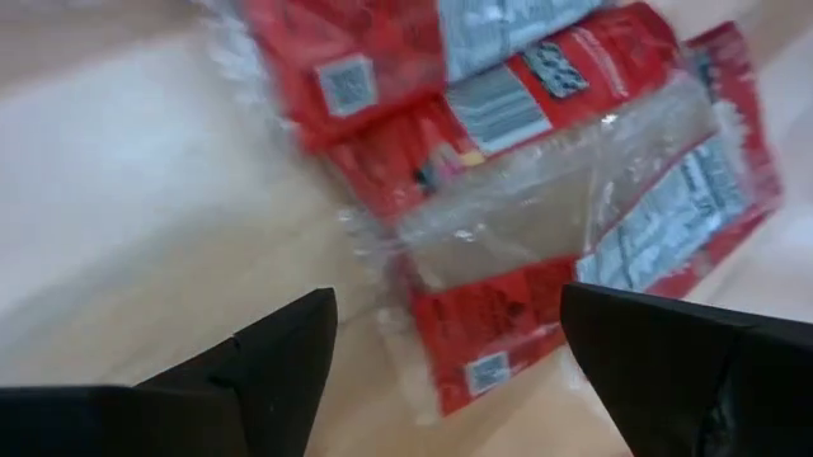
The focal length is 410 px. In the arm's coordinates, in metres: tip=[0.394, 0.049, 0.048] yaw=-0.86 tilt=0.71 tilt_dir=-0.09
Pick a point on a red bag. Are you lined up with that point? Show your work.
Red bag: pixel (489, 323)
Where the gripper would land, going straight down: (422, 302)
Error right in the picture ≈ 0.020 m
Error up in the picture ≈ -0.006 m
Picture right, in the arm's axes = (cos(yaw), sin(yaw)) = (cos(-0.86), sin(-0.86)) = (0.652, -0.758)
Picture up, in the arm's axes = (-sin(yaw), cos(yaw)) = (0.758, 0.652)
Move = error right * picture right + error up * picture up = 0.020 * (0.652, -0.758) + (-0.006) * (0.758, 0.652) = (0.008, -0.019) m
Target = tip + move = (0.394, 0.049) + (0.008, -0.019) = (0.402, 0.030) m
Length of the move = sqrt(0.008^2 + (-0.019)^2) = 0.021 m
Lined up (within 0.02 m)? 0.021 >= 0.02, so no
